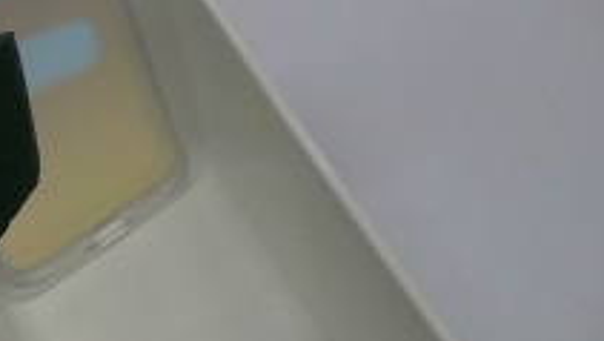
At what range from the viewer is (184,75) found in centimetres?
21.3

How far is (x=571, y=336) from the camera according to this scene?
23.0cm

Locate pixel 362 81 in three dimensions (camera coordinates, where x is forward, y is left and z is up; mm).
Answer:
(277, -27, 40)

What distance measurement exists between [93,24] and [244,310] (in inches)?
4.33

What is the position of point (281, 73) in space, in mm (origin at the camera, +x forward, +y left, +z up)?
(276, 9, 44)

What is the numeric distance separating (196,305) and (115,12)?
104mm

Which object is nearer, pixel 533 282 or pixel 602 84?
pixel 533 282

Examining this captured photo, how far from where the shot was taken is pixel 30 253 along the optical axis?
218 mm

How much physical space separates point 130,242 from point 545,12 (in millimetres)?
223

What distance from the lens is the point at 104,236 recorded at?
0.756 feet

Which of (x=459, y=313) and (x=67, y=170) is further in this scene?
(x=459, y=313)

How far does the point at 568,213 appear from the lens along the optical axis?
25.3 centimetres

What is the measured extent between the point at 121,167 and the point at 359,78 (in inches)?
4.46

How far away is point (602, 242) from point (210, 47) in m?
0.17

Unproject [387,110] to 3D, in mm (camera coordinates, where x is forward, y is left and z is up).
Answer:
(270, -37, 27)

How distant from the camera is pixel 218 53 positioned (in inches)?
6.94

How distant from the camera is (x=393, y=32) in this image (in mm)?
291

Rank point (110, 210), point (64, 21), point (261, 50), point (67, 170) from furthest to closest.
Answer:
point (261, 50) > point (110, 210) > point (67, 170) > point (64, 21)

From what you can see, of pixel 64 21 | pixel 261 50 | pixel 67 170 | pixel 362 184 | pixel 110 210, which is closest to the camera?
pixel 64 21

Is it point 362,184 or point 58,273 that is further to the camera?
point 362,184

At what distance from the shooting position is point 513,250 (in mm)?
244

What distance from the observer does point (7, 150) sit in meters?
0.08
